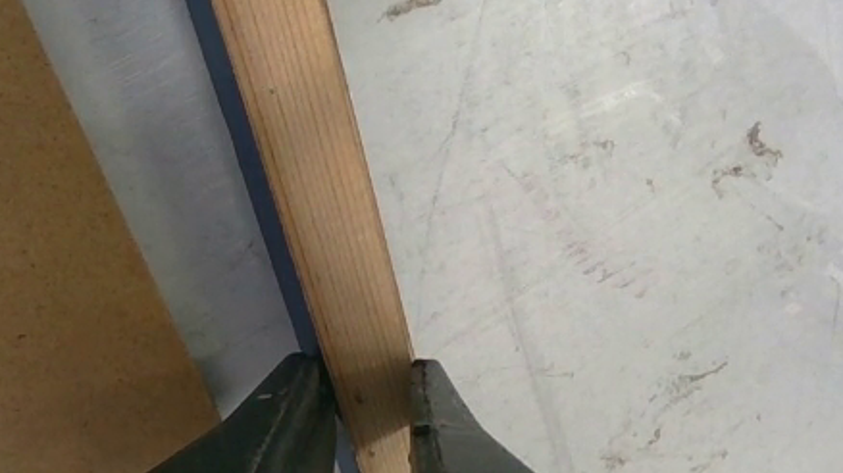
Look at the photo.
The pane at (776, 56) is on the left or the right of the end effector?
=> Right, no doubt.
